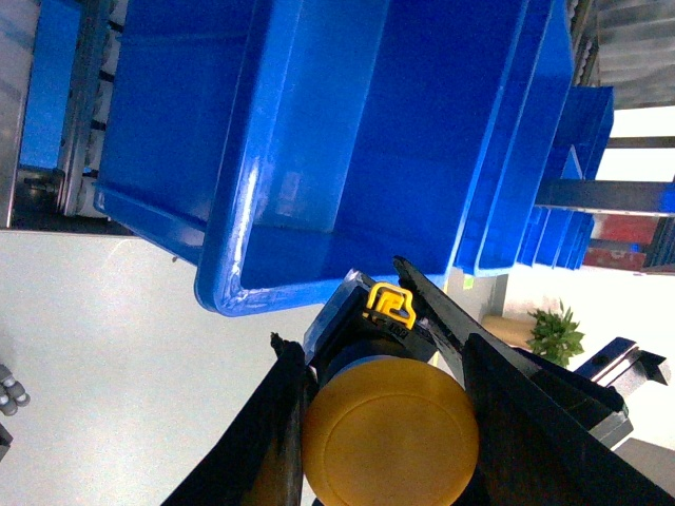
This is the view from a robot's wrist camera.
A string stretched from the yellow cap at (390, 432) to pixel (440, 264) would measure 17.4 in.
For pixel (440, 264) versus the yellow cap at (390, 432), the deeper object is pixel (440, 264).
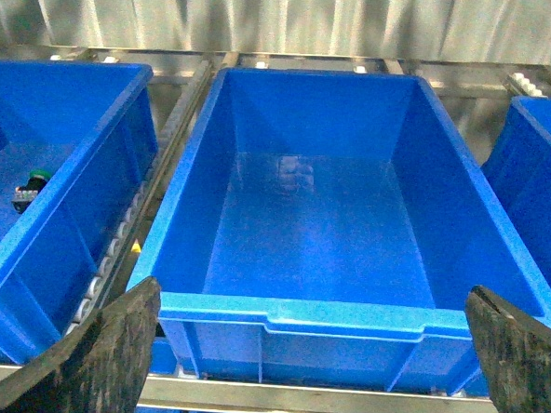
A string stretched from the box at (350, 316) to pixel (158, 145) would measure 21.1 in.
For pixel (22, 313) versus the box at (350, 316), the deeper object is pixel (22, 313).
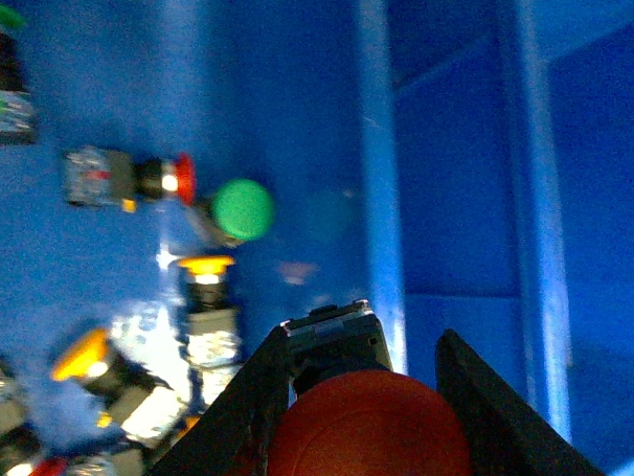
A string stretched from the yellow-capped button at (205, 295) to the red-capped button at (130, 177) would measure 3.6 in.
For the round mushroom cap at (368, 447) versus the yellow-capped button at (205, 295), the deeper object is the yellow-capped button.
